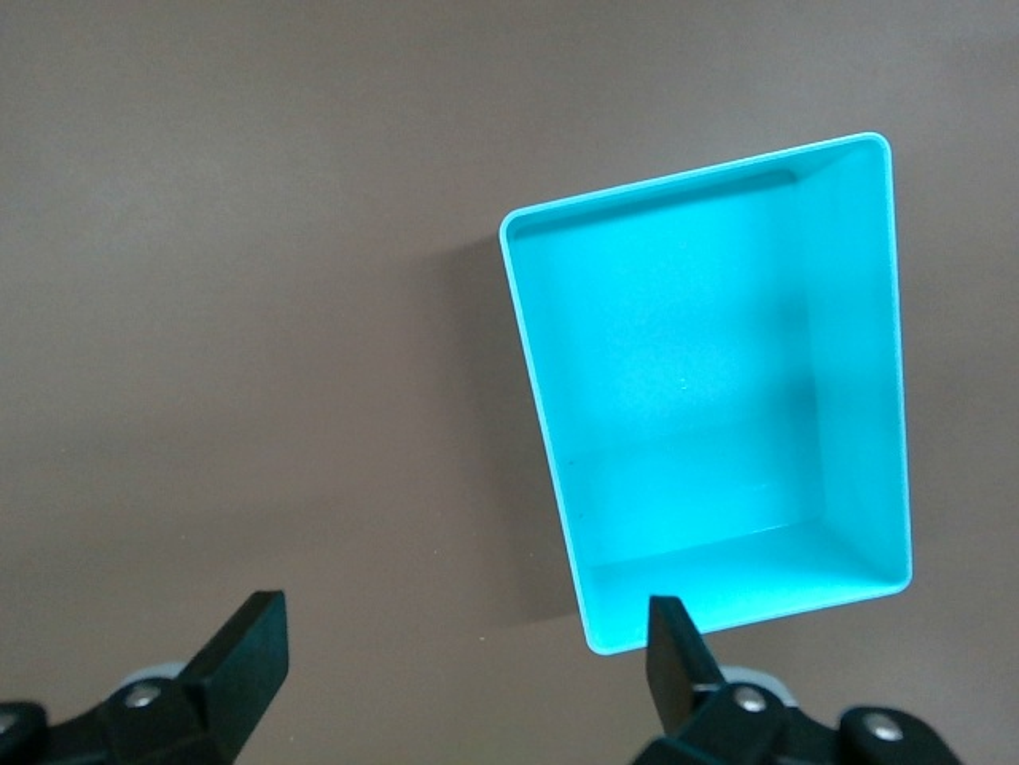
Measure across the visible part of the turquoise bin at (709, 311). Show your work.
Actual size ≈ 26.0 cm
Opposite edges: (543, 435), (899, 358)
Size in pixels = √((899 - 543)² + (435 - 358)²) = 364 px
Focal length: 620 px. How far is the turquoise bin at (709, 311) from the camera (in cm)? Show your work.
Depth = focal length · actual size / size in pixels = 620 · 26.0 / 364 = 44.3 cm
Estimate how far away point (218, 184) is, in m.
0.452
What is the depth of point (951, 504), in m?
0.537
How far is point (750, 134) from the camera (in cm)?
45.6
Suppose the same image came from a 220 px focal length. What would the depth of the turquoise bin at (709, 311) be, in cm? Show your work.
Depth = focal length · actual size / size in pixels = 220 · 26.0 / 364 = 15.7 cm
